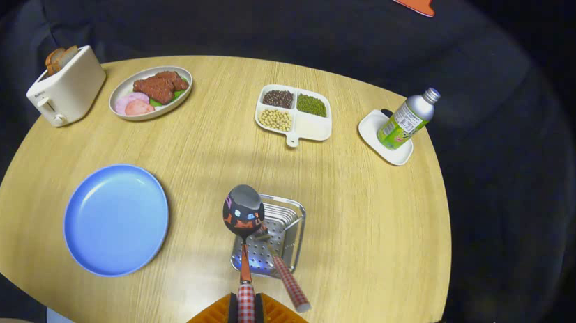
(1) For this image, determine the depth of the plate at x=116, y=218.
Solution: approximately 28 cm
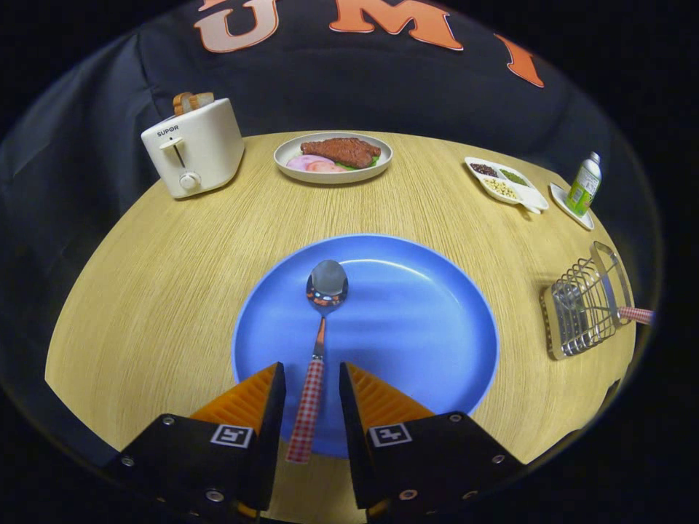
(2) For this image, determine the depth of the spoon at x=317, y=342.
Solution: approximately 16 cm
